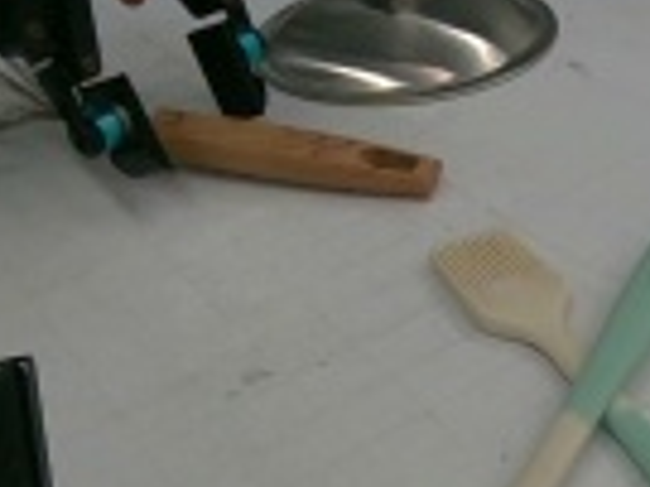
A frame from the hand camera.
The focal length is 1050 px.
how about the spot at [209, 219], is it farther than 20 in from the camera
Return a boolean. false
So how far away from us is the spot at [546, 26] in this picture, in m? 0.502 m
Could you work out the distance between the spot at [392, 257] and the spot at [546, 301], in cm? 6.3 cm
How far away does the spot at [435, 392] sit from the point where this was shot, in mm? 303 mm
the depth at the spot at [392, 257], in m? 0.362 m
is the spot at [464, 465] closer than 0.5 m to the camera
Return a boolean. true
